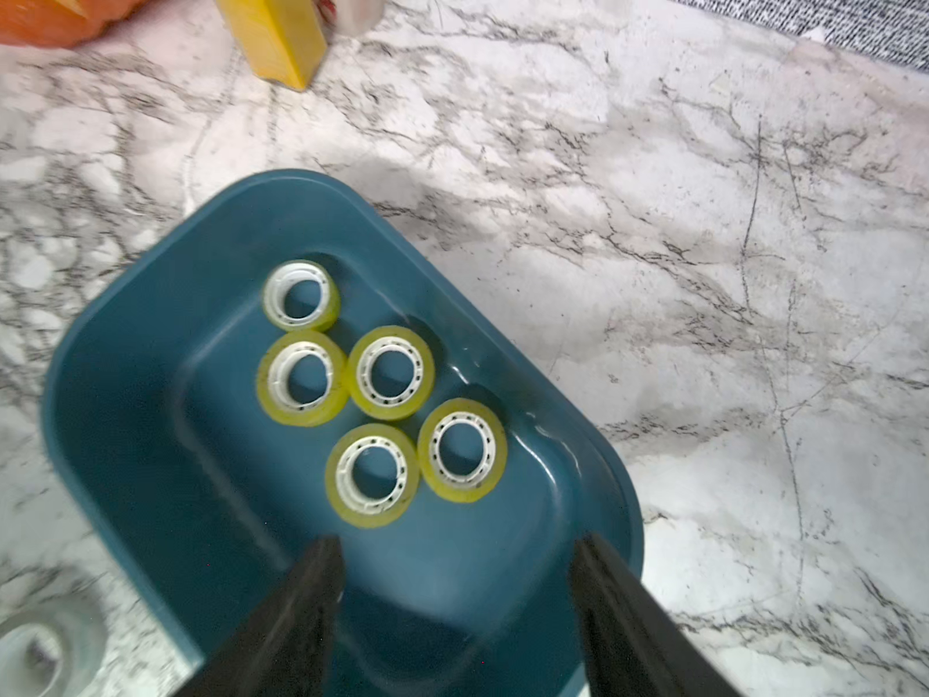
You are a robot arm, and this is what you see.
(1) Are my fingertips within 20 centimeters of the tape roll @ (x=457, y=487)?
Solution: yes
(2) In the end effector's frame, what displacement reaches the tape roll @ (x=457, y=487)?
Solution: 0.2 centimeters to the left, 6.6 centimeters down and 8.7 centimeters forward
